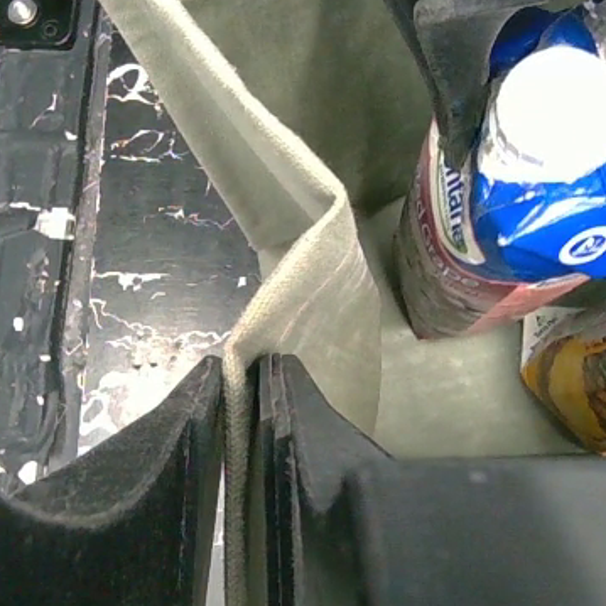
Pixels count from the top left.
What's the distance between the gripper's fingertips and the beverage at x=557, y=176? I need it in centimeters. Digits only. -> 9.9
